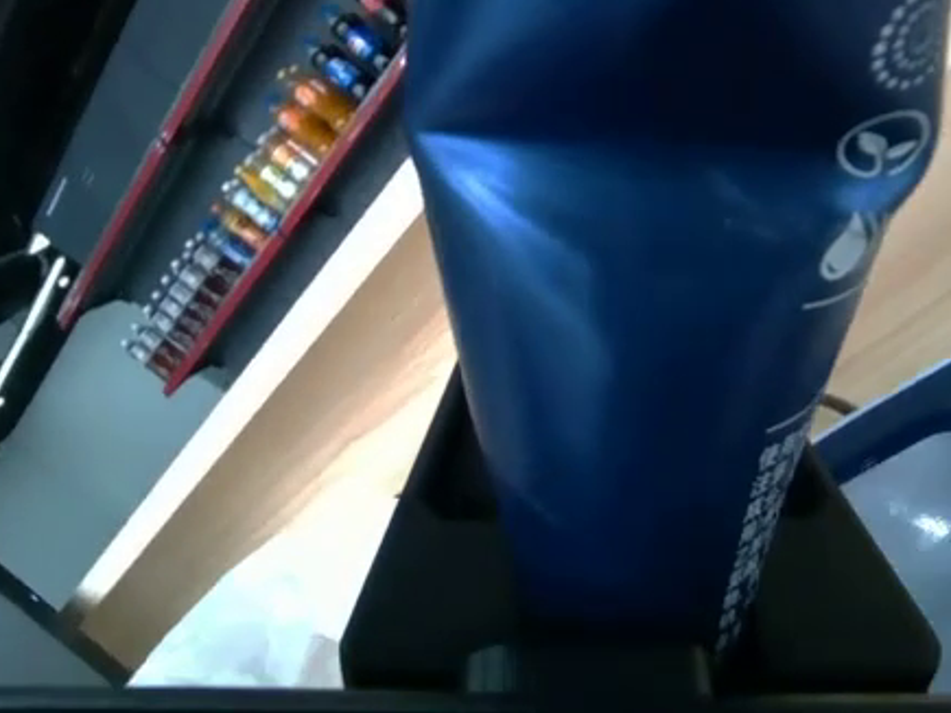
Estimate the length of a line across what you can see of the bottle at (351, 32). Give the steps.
Physical size ≈ 20.8 cm
Endpoints: (322, 7), (387, 62)
Size in pixels = √((387 − 322)² + (62 − 7)²) = 85 px
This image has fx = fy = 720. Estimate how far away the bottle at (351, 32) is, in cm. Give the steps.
Distance from the camera = focal length × physical size ÷ size in pixels = 720 × 20.8 ÷ 85 = 176.2 cm
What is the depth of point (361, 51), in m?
1.714
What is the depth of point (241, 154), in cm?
189.3
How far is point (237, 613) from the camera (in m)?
0.336
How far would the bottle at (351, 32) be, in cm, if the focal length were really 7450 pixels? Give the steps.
Distance from the camera = focal length × physical size ÷ size in pixels = 7450 × 20.8 ÷ 85 = 1823.1 cm
